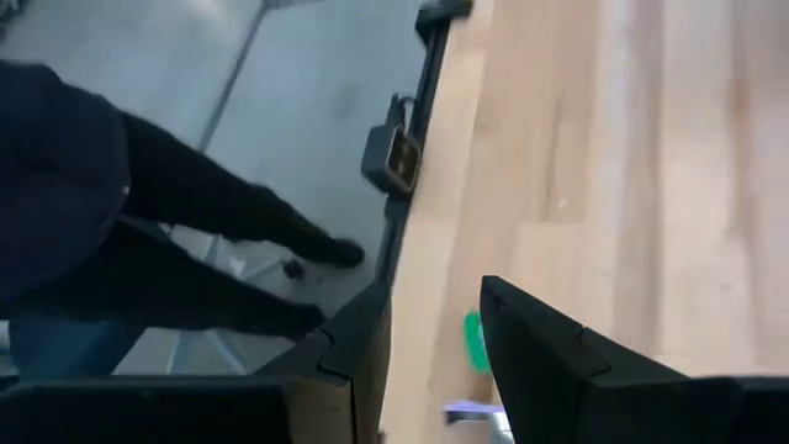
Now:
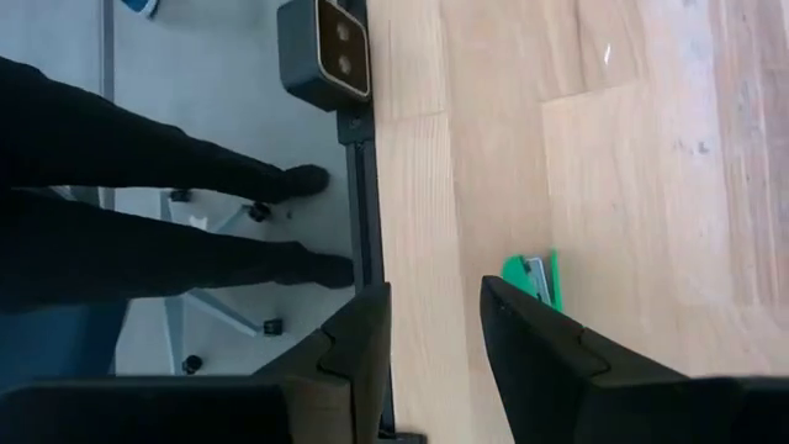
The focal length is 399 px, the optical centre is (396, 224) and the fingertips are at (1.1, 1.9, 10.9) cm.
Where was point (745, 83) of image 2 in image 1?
[636, 241]
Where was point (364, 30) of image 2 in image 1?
[419, 151]
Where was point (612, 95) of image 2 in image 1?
[561, 229]
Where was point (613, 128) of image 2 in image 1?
[557, 249]
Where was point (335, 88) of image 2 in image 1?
[391, 180]
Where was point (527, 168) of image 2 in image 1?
[499, 262]
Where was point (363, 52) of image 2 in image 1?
[414, 164]
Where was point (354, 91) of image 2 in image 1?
[402, 186]
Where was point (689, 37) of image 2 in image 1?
[611, 206]
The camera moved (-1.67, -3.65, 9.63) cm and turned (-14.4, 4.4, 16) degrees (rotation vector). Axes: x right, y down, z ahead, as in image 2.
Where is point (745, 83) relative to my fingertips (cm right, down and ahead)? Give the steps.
Match in image 1: (636, 241)
Lens distortion: small
Corrected for the turn = (636, 241) rotated by (14.4, -4.4, -16) degrees = (587, 79)
Disparity in x = 587 - 745 = -158 px
Pixels from centre = 587 - 396 = 191 px
Depth = (focal length * move right - pixels from centre * move ahead) / disparity = (399 * (-1.67) - 191 * 9.63) / (-158) = (-666.33 - 1839.33) / (-158) = -2505.66 / (-158) = 15.9 cm
Right of the camera ~ 14.1 cm
Down from the camera ~ -5.7 cm
Offset = (right, down, depth) - fingertips = (14.1, -5.7, 15.9) - (1.1, 1.9, 10.9) = (13.0, -7.6, 5.0) cm
Between the fingers? no
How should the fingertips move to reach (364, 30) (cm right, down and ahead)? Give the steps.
Match in image 1: (419, 151)
Lens distortion: small, but there's too little parallax to triangulate reliably
Estimated depth ~ 22.5 cm
Right of the camera = (x - centre x) * depth / focal length = (364 - 396) * 22.5 / 399 = -1.8 cm
Down from the camera = (y - centre y) * depth / focal length = (30 - 224) * 22.5 / 399 = -10.9 cm
Offset = (right, down, depth) - fingertips = (-1.8, -10.9, 22.5) - (1.1, 1.9, 10.9) = (-2.9, -12.8, 11.6) cm
Between the fingers? no
